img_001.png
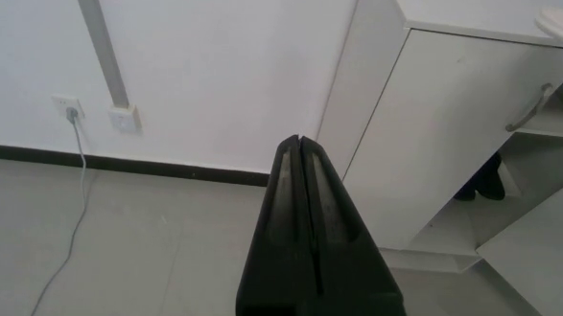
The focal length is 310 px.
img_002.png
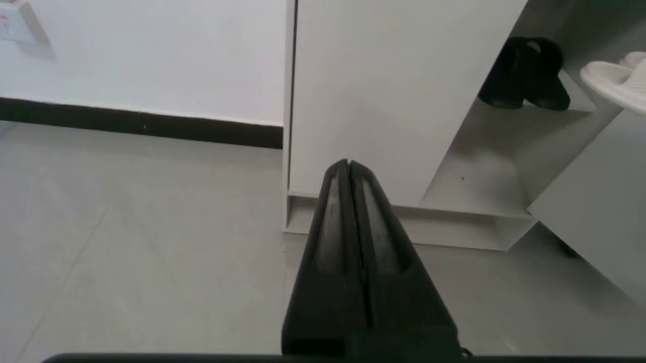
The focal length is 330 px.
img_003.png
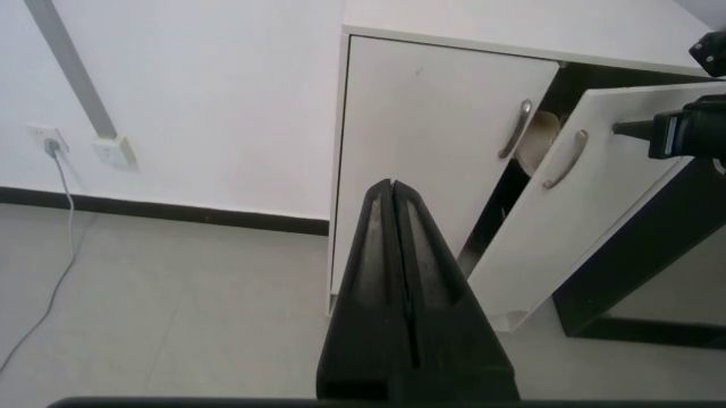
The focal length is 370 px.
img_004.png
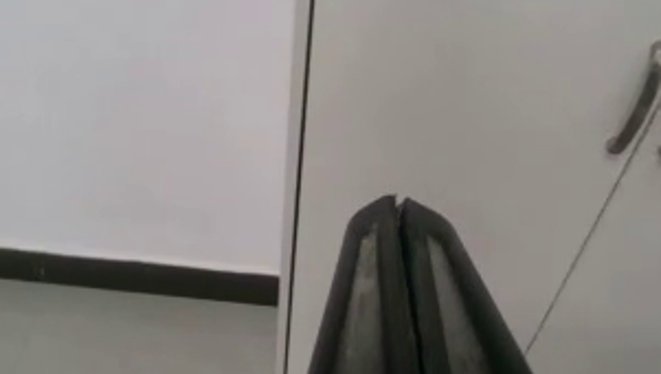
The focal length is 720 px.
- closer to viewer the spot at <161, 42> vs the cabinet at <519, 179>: cabinet at <519, 179>
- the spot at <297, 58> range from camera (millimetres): 407
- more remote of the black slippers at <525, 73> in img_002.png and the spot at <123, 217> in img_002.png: spot at <123, 217> in img_002.png
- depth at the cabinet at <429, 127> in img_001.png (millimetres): 443
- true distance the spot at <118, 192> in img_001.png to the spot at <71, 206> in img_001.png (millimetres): 121
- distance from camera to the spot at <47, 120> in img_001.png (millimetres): 784
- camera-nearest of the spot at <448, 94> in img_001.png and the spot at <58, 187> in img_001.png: spot at <448, 94> in img_001.png
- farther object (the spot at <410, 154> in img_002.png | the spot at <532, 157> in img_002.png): spot at <532, 157> in img_002.png
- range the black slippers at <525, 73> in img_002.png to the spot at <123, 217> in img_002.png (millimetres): 686
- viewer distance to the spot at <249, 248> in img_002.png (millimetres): 580
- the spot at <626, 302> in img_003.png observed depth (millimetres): 766
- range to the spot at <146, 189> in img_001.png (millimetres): 891
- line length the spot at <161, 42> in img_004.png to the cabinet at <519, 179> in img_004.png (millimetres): 385
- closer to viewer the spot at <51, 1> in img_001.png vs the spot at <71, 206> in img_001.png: spot at <51, 1> in img_001.png
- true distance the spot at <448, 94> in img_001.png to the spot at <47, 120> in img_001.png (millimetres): 891
